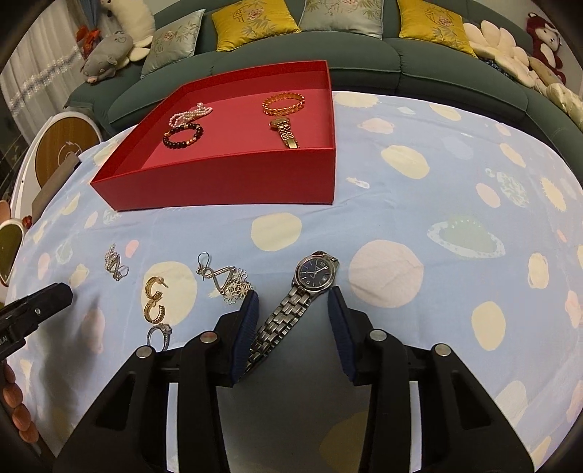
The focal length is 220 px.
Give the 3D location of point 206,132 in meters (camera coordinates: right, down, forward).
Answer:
(-0.111, -0.134, 0.253)

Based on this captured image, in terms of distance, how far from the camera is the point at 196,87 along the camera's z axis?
0.941ft

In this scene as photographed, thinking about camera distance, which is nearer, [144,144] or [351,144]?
[351,144]

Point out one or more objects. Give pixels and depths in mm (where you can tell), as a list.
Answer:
- red tray (218, 178): 148 mm
- silver watch (310, 287): 124 mm
- green sofa (364, 61): 565 mm
- silver ring (160, 334)

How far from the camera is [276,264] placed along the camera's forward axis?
0.141 m

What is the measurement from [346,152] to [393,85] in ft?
2.391

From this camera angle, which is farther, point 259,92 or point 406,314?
point 259,92

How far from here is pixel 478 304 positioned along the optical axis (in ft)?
0.338

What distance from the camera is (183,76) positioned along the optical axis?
2.232ft

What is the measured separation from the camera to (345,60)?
1.889 feet

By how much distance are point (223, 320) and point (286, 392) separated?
0.054 meters

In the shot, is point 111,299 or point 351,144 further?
point 351,144

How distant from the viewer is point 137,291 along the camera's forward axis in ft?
0.467

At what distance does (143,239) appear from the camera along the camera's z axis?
0.170 meters

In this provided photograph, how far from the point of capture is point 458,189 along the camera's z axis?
15.4 cm

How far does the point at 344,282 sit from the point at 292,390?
0.227ft

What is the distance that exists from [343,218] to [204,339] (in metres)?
0.117

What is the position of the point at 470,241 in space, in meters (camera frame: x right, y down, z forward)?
(0.133, 0.004, 0.128)
